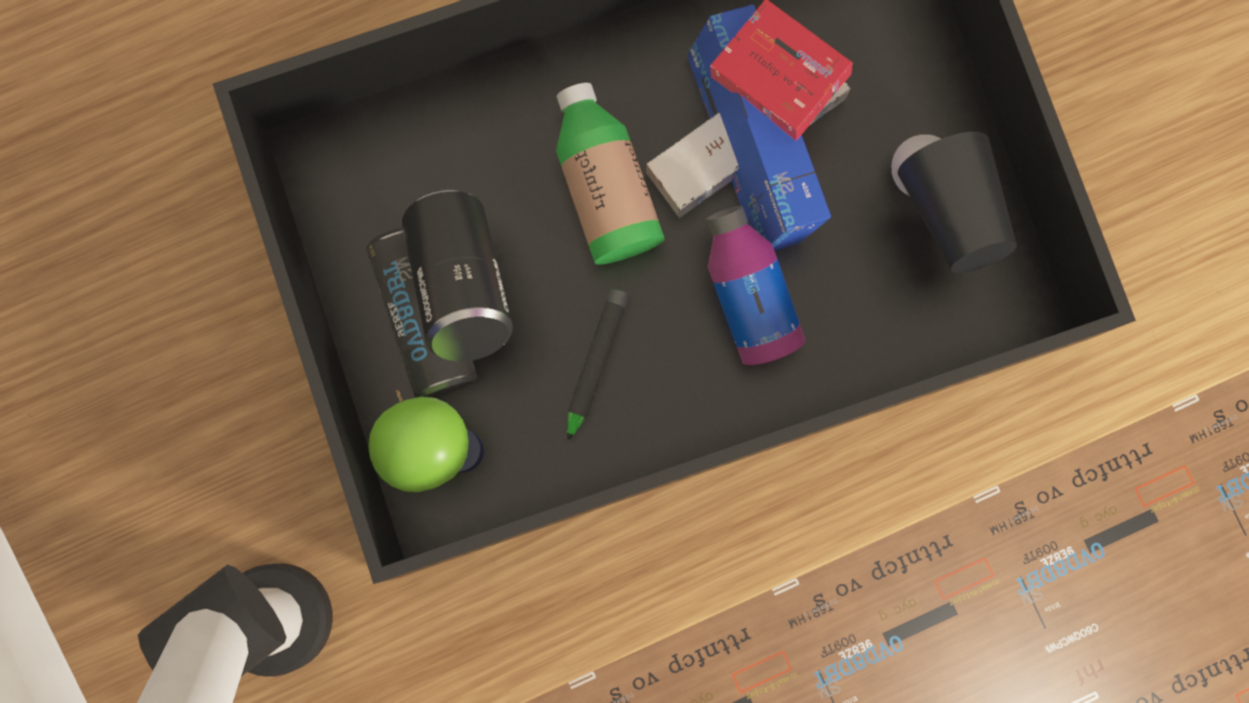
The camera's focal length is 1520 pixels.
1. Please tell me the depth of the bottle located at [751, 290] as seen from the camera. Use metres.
1.19m.
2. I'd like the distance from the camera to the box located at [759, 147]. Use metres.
1.18m.
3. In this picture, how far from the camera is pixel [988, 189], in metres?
1.15m.
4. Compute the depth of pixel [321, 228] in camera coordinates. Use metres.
1.27m.
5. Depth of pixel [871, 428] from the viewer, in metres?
1.25m.
